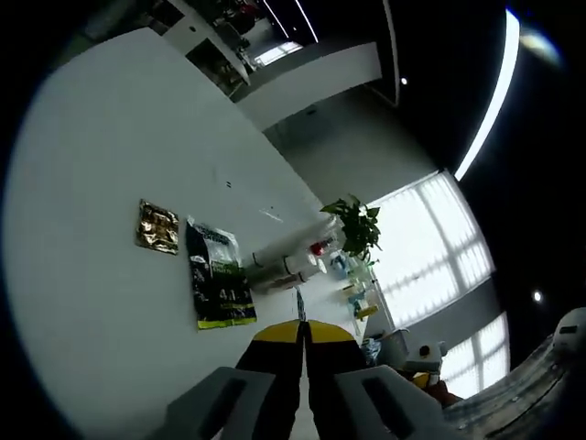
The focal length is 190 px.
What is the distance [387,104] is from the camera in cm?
265.3

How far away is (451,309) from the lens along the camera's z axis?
1.83 metres

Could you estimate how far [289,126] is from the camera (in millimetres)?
3197

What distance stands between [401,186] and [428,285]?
1.39 metres

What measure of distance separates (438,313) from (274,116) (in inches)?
137.64

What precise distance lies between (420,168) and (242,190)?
9.105ft

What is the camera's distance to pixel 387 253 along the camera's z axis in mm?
2338

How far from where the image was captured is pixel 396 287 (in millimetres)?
2208

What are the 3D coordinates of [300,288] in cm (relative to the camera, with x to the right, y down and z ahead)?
(-0.4, 15.1, 51.2)

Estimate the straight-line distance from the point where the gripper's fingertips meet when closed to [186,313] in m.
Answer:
0.15

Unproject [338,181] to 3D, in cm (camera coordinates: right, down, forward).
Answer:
(52.7, -74.8, 271.7)

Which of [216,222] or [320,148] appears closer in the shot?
[216,222]

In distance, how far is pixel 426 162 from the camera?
7.555ft

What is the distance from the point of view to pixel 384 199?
245.4 cm

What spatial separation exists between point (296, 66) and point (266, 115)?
2.717 ft

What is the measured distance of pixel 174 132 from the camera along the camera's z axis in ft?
0.91

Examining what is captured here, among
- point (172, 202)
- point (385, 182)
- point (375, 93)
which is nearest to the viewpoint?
point (172, 202)

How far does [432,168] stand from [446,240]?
1.07 metres

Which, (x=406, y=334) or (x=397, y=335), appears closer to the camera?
(x=397, y=335)

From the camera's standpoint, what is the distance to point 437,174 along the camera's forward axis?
224.0 centimetres

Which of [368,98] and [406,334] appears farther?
[368,98]

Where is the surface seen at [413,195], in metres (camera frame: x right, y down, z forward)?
(1.545, -0.511, 2.339)

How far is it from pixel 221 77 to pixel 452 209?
4738 mm

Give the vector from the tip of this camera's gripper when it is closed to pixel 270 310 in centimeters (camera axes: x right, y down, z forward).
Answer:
(-5.7, 9.5, 21.6)

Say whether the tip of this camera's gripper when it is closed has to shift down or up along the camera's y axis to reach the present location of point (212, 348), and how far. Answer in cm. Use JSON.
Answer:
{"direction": "down", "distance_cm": 9.0}

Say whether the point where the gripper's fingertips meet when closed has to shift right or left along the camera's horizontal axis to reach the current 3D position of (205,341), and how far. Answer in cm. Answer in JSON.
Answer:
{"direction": "left", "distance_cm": 11.2}

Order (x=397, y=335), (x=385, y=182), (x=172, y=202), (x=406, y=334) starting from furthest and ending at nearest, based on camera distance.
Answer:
(x=385, y=182) > (x=406, y=334) > (x=397, y=335) > (x=172, y=202)
